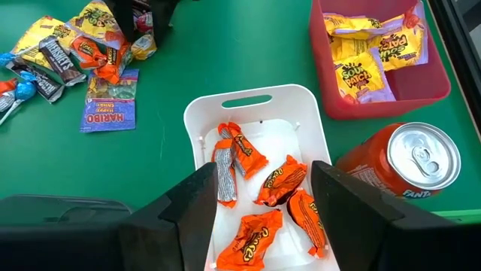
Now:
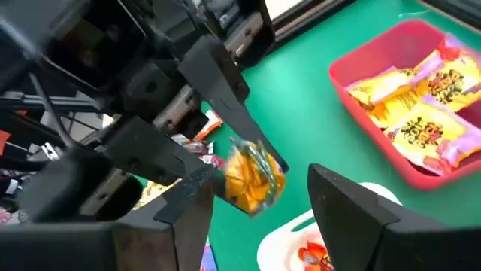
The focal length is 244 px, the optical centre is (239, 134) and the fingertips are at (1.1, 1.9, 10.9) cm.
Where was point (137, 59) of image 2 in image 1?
out of view
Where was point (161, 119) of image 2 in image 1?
out of view
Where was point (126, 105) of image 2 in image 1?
out of view
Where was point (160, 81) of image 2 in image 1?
out of view
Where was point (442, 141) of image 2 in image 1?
[364, 88]
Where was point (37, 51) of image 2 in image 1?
out of view
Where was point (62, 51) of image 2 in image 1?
out of view
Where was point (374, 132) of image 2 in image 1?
[325, 58]
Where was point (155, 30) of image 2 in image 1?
out of view
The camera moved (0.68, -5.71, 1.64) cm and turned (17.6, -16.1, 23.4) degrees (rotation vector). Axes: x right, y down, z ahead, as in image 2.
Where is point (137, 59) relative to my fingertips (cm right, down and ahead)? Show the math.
Match in image 1: out of view, so can't triangulate
Depth ≈ 14.2 cm
Right of the camera = (x − centre x) × depth ÷ focal length = (137 − 239) × 14.2 ÷ 244 = -5.9 cm
Down from the camera = (y − centre y) × depth ÷ focal length = (59 − 134) × 14.2 ÷ 244 = -4.4 cm
From the fingertips = (right, down, depth) − fingertips = (-5.9, -4.4, 14.2) − (1.1, 1.9, 10.9) = (-7.0, -6.3, 3.3) cm
Is that point where the fingertips would close? no
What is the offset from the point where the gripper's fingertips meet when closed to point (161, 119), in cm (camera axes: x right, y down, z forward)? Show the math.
Match in image 1: out of view, so can't triangulate
Depth ≈ 15.3 cm
Right of the camera = (x − centre x) × depth ÷ focal length = (161 − 239) × 15.3 ÷ 244 = -4.9 cm
Down from the camera = (y − centre y) × depth ÷ focal length = (119 − 134) × 15.3 ÷ 244 = -0.9 cm
From the fingertips = (right, down, depth) − fingertips = (-4.9, -0.9, 15.3) − (1.1, 1.9, 10.9) = (-6.0, -2.8, 4.4) cm
Is that point where the fingertips would close? no
